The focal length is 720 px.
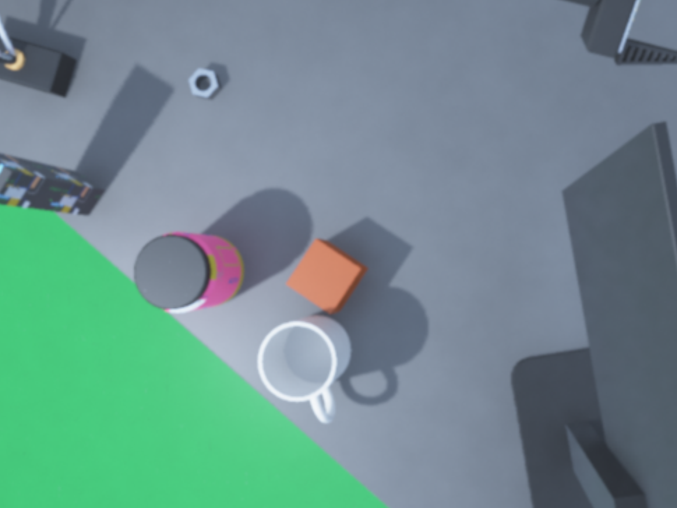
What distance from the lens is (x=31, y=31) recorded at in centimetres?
95.4

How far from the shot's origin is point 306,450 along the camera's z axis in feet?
5.802

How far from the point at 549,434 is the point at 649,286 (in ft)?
1.439

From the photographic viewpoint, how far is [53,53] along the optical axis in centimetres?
90.7

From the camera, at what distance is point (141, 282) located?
2.603 ft

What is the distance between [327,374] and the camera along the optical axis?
34.56 inches

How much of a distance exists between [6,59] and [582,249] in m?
0.700

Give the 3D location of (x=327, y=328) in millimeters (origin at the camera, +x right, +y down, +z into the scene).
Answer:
(-11, 83, 811)

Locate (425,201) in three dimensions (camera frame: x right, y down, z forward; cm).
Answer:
(10.6, -6.3, 86.4)

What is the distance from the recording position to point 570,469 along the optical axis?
2.691 ft

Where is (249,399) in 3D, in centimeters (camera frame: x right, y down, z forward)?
(-21.3, 35.5, 179.5)

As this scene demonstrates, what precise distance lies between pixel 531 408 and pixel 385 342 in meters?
0.188

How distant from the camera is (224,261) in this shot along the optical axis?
2.718 feet

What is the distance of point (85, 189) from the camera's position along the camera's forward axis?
35.10 inches

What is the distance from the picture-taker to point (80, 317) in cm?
187.2
